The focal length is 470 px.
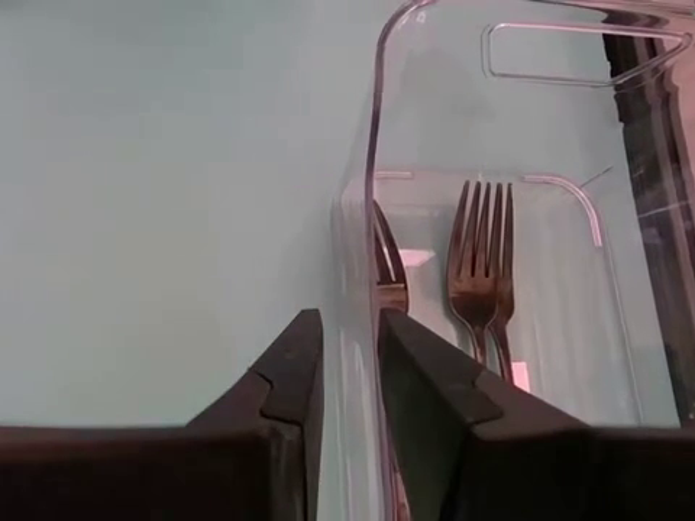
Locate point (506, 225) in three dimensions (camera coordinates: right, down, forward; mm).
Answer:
(79, -18, 247)

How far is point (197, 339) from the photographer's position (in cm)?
20.8

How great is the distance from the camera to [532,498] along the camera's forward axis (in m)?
0.049

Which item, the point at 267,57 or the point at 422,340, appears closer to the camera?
the point at 422,340

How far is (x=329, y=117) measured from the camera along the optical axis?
252 mm

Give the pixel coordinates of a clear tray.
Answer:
(367, 172)

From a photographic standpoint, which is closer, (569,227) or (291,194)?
(291,194)

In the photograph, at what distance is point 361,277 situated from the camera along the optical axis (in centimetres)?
23.3

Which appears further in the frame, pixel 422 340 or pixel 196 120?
pixel 196 120

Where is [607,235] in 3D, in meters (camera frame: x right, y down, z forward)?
(0.141, -0.014, 0.271)

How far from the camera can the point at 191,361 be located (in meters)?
0.205

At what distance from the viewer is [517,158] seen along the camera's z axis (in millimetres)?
272

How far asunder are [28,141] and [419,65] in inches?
8.29

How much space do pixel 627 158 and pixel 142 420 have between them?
0.295 metres

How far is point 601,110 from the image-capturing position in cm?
29.3

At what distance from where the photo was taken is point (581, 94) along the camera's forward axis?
0.963 feet

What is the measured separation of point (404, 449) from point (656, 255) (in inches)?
9.57

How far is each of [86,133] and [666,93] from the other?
32.0cm
